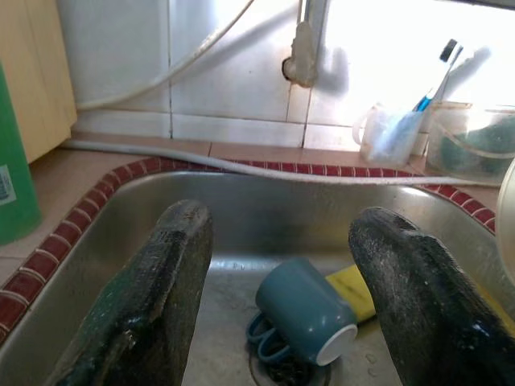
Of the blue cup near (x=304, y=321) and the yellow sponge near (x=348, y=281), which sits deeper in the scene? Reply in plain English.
the yellow sponge
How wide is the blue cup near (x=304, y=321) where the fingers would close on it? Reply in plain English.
My estimate is 105 mm.
